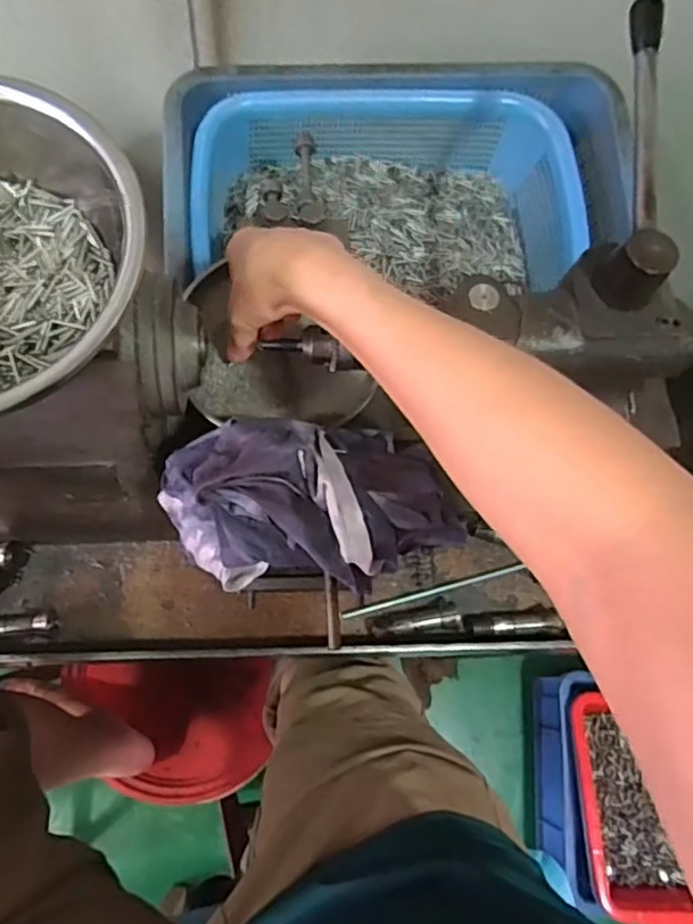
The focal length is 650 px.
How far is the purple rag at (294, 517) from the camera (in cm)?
38.4
